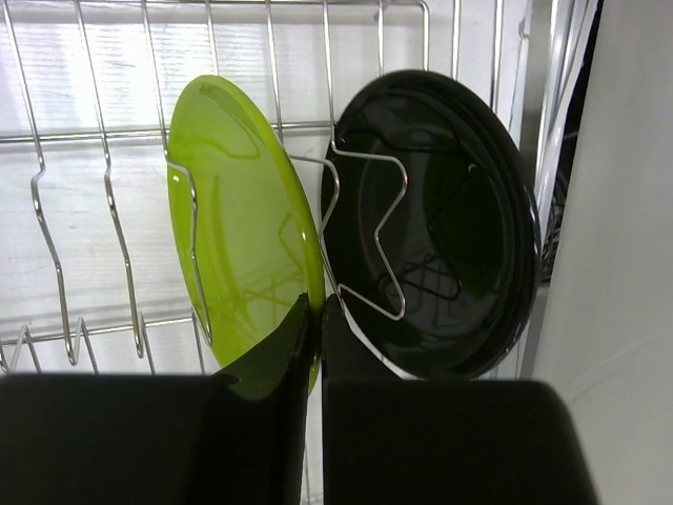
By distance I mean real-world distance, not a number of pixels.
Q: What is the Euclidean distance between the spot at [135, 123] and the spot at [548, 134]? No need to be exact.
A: Approximately 31 cm
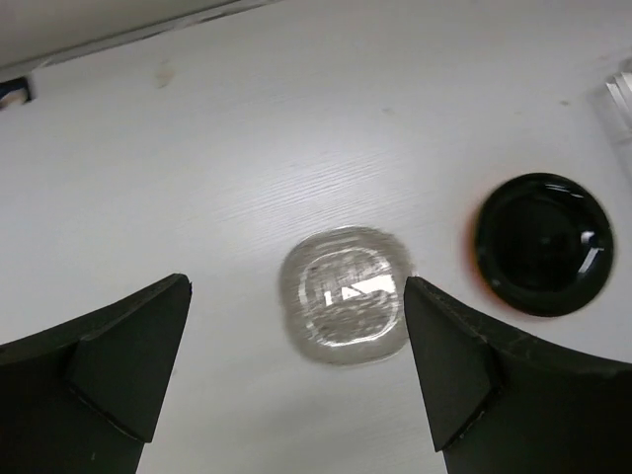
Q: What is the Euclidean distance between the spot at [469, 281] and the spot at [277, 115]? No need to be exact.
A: Approximately 28 cm
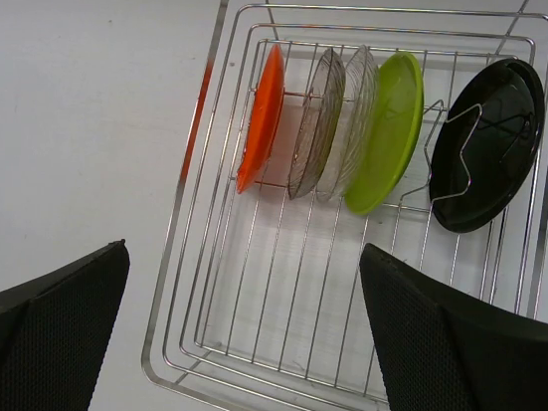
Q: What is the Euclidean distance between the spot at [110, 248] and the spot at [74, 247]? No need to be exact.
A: Approximately 44 cm
